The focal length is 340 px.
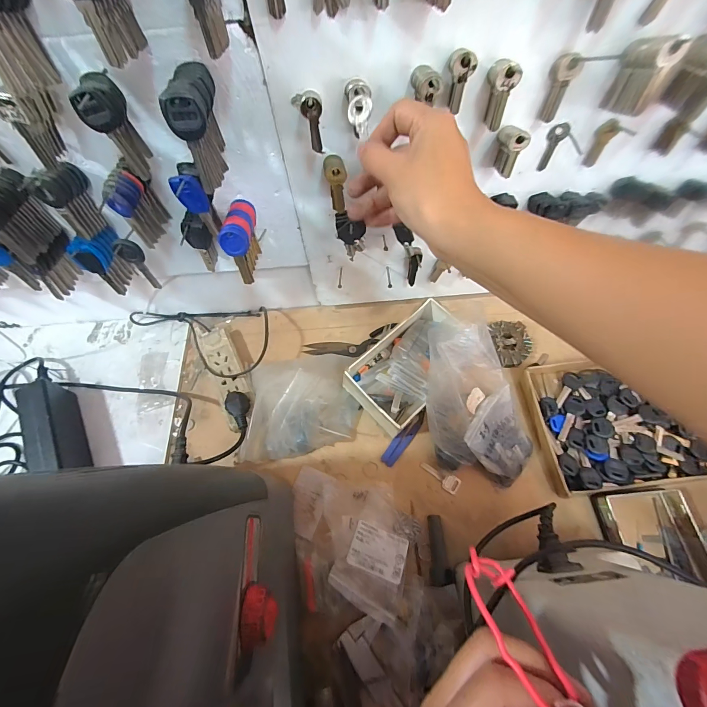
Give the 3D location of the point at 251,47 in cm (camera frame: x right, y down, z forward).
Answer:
(-8.0, -24.0, 26.9)

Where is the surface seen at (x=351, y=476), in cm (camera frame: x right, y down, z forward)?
(-0.3, 17.7, 49.3)

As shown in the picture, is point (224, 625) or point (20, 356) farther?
point (20, 356)

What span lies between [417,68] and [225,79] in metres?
0.16

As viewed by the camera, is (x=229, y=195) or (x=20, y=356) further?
(x=20, y=356)

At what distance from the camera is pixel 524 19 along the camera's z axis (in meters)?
0.26

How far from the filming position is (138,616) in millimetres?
161

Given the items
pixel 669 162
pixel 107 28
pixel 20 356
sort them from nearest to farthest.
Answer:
pixel 107 28
pixel 669 162
pixel 20 356

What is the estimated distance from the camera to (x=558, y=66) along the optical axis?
0.938ft

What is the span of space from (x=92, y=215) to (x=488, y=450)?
20.87 inches

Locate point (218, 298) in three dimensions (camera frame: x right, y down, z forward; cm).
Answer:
(-23.2, -9.4, 58.7)

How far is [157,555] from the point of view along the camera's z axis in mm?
178

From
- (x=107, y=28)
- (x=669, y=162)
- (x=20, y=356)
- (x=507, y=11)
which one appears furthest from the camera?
(x=20, y=356)

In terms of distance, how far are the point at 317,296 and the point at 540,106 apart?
361mm

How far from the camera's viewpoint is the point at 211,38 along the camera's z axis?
0.742 ft

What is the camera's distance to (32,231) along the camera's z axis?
1.173ft

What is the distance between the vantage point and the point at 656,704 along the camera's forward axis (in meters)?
0.16

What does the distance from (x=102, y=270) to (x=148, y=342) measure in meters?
0.21

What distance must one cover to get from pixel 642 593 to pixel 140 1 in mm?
567

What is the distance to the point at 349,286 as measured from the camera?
54.1 centimetres

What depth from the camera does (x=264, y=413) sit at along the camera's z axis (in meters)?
0.50

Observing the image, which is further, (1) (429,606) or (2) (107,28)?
(1) (429,606)

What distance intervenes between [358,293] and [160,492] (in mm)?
404
